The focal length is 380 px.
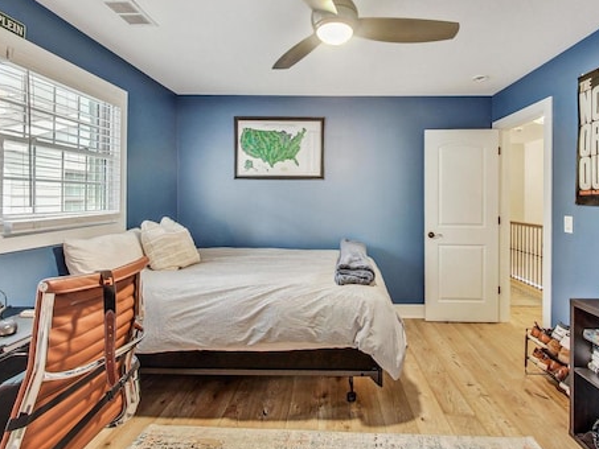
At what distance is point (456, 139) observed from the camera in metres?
3.96

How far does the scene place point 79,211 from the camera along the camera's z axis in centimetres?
293

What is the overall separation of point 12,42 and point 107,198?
4.34 ft

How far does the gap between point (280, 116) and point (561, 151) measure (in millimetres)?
2788

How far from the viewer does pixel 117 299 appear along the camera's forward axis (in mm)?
1468

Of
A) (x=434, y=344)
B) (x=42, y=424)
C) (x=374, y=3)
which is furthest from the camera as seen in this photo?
(x=434, y=344)

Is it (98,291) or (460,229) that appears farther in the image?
(460,229)

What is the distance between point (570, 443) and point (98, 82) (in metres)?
3.87

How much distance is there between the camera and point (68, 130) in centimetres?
278

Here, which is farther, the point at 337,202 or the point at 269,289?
the point at 337,202

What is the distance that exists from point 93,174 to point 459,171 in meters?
3.44

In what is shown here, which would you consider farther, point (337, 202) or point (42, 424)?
point (337, 202)

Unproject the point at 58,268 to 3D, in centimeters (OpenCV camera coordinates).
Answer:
(-152, 28, 256)

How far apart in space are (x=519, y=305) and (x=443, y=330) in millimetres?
1614

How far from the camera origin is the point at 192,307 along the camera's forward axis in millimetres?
2425

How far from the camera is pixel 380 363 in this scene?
7.37 ft

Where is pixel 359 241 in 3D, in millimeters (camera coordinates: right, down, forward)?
(696, 190, 4289)

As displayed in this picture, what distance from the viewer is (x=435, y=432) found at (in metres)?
2.07

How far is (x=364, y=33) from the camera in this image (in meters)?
2.12

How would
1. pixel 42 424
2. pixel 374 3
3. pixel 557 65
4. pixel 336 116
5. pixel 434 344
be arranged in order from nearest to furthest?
1. pixel 42 424
2. pixel 374 3
3. pixel 557 65
4. pixel 434 344
5. pixel 336 116

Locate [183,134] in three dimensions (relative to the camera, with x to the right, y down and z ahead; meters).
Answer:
(-1.30, -1.03, 4.46)

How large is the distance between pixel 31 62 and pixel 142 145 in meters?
1.40

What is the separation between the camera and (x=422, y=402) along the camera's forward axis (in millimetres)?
2409
